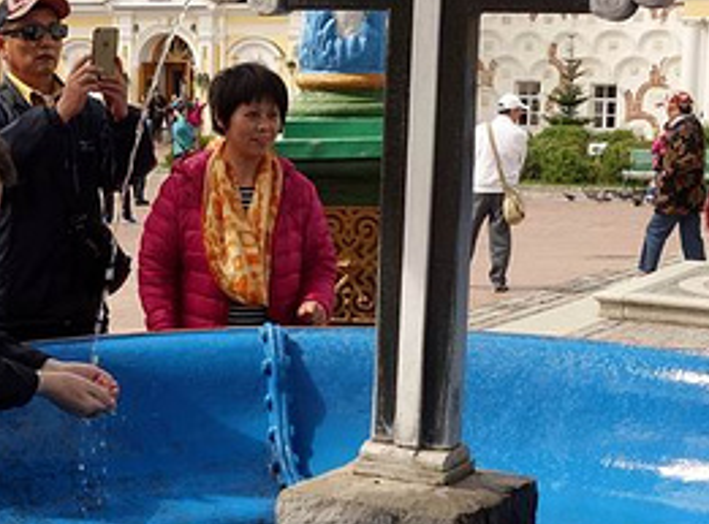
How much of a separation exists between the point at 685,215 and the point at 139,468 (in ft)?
35.3

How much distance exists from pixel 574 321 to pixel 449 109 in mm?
8753

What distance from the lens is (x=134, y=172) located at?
5.63 meters

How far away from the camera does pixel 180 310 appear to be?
5.14m

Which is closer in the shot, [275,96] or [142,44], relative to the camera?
[275,96]

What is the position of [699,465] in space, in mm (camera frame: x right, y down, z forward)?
(939, 561, 4318)

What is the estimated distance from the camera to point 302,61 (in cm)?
682

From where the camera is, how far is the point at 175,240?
5074 mm

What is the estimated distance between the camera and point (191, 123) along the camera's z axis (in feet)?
95.0

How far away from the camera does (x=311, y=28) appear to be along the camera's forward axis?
6.77 m

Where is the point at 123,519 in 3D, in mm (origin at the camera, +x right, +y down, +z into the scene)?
(-655, 734, 4287)

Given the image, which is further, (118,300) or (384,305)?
(118,300)

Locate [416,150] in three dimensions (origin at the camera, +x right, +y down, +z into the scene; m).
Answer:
(0.13, -0.24, 3.28)

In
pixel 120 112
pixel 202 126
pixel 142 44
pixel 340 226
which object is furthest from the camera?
pixel 142 44

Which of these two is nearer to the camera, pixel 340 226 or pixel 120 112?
pixel 120 112

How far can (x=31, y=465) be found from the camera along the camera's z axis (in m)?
4.25

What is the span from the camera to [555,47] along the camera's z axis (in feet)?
129

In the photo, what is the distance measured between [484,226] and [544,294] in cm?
112

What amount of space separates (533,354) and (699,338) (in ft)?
22.3

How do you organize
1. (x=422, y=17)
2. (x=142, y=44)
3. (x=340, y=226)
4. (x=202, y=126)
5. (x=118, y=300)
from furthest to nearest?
(x=142, y=44) → (x=202, y=126) → (x=118, y=300) → (x=340, y=226) → (x=422, y=17)

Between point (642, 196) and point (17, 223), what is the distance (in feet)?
76.3

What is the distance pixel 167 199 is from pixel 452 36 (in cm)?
199

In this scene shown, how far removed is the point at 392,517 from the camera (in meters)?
3.13
